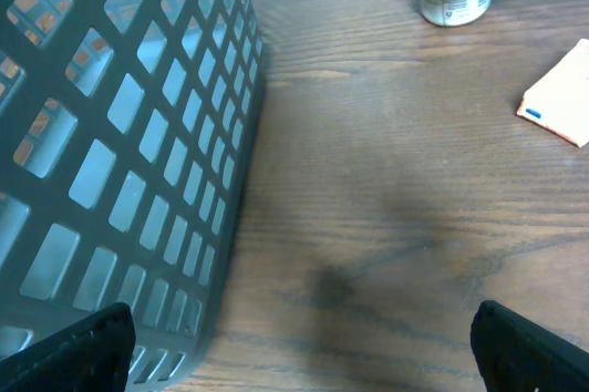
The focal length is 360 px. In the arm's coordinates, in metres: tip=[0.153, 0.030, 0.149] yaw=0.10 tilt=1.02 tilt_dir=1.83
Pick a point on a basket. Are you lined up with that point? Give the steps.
Basket: pixel (104, 89)
Spot straight below the gripper: (360, 372)
Gap right in the image: about -0.073 m
Gap up in the image: about 0.084 m
Image right, in the arm's axes = (cos(yaw), sin(yaw)) = (cos(0.10), sin(0.10)) = (0.995, 0.100)
Image up, in the arm's axes = (-sin(yaw), cos(yaw)) = (-0.100, 0.995)
Move = gap right * image right + gap up * image up = -0.073 * (0.995, 0.100) + 0.084 * (-0.100, 0.995) = (-0.081, 0.076) m
Goal = tip + move = (0.153, 0.030) + (-0.081, 0.076) = (0.072, 0.106) m
Length of the move = sqrt((-0.081)^2 + 0.076^2) = 0.111 m
Lined up (within 0.02 m)? 0.111 >= 0.02, so no
